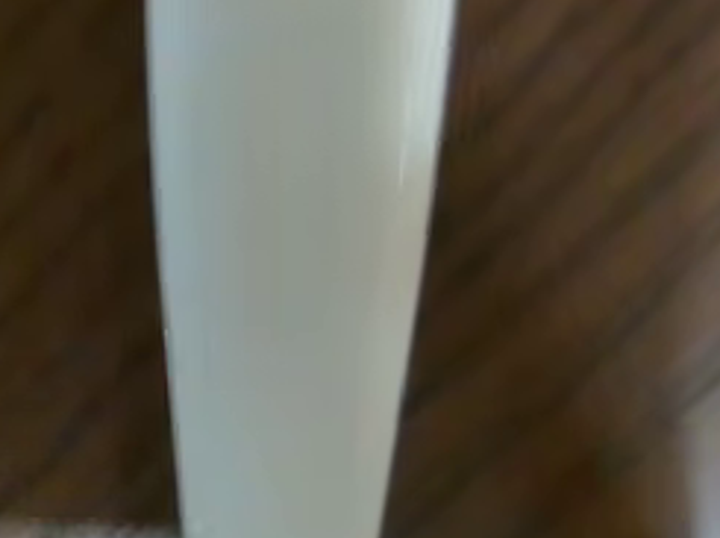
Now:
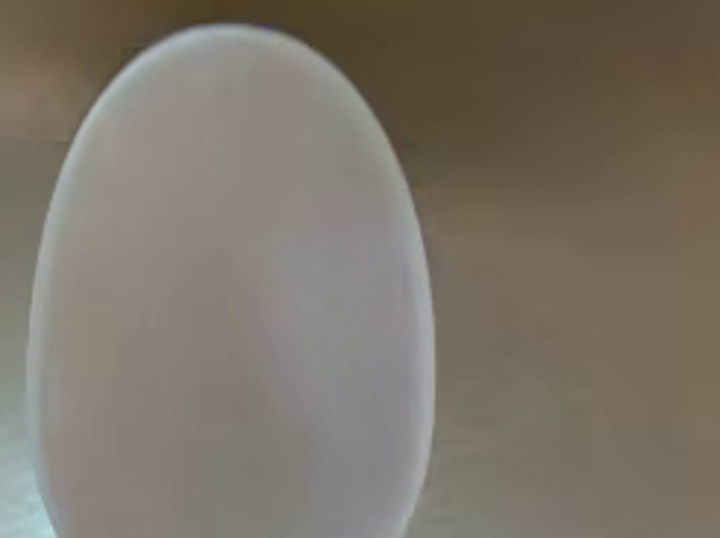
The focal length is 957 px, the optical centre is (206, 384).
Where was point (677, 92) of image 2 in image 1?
out of view
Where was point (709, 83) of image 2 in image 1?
out of view
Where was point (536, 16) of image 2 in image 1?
out of view
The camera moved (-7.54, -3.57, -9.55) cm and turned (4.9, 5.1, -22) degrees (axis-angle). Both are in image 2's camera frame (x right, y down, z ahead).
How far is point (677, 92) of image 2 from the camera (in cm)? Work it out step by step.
Match in image 1: out of view, so can't triangulate
Depth ~ 15.8 cm
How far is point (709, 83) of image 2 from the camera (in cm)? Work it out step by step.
Match in image 1: out of view, so can't triangulate
Depth ~ 15.7 cm
